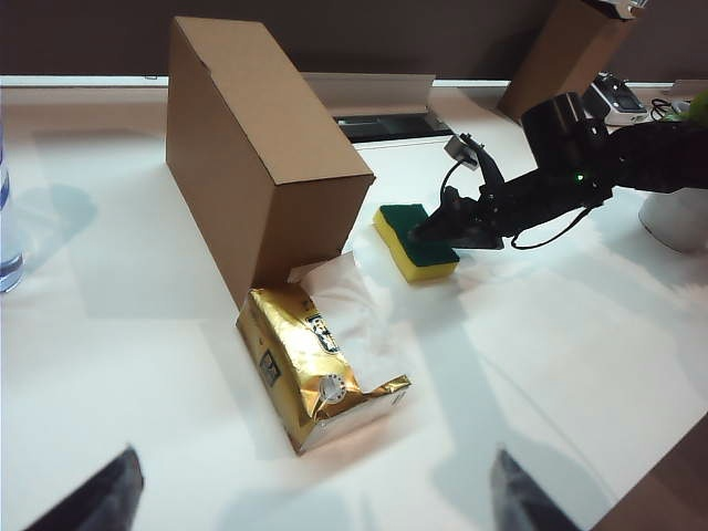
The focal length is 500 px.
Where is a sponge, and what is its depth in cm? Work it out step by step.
Pixel: (422, 260)
Edge pixels: (387, 205), (438, 276)
Apparent size = sqrt((438 - 387)^2 + (276 - 205)^2) = 87 px
True size ≈ 11.3 cm
Distance = focal length * true size / apparent size = 500 * 11.3 / 87 = 64.9 cm
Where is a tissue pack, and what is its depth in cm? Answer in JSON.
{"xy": [321, 403], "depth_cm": 39.1}
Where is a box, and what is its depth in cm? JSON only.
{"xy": [273, 181], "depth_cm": 36.6}
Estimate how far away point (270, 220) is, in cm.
39.1
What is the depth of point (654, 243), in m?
0.89
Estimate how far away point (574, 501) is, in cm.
48.0
